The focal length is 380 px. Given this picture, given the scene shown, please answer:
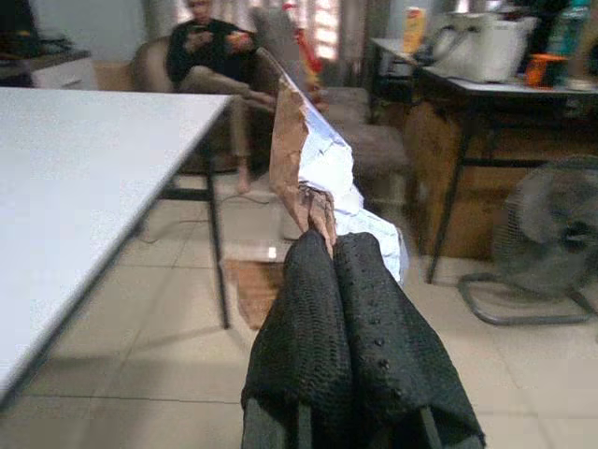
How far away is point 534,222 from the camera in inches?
43.17

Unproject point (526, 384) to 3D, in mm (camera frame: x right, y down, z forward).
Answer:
(626, 450, 1061)

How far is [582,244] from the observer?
1.129 m

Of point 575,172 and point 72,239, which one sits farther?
point 575,172

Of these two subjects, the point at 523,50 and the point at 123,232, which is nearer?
the point at 123,232

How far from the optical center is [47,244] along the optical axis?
38.3 centimetres

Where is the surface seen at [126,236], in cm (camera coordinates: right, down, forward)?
(-19.7, 1.2, 41.7)

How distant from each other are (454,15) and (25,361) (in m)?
1.386

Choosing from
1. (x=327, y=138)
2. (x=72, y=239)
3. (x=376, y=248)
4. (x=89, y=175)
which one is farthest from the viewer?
(x=89, y=175)

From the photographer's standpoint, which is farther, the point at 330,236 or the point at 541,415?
the point at 541,415

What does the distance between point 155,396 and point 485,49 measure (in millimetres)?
1305

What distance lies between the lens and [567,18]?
107.4 centimetres

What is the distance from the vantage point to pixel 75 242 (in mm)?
389

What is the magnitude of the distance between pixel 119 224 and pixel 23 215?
11.6 cm

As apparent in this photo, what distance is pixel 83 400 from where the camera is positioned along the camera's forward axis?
37.85 inches

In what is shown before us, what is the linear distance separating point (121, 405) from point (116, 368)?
0.117 metres

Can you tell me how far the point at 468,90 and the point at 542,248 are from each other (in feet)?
1.719

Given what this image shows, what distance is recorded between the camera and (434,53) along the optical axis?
1272 millimetres

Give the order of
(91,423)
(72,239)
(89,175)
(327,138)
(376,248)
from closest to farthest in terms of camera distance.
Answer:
(376,248), (327,138), (72,239), (89,175), (91,423)

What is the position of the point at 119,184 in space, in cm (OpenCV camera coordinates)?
(-24.8, -5.4, 50.4)

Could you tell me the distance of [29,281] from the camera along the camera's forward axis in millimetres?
333

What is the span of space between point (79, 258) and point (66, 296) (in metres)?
0.059

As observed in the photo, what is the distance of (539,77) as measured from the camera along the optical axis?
1025 millimetres
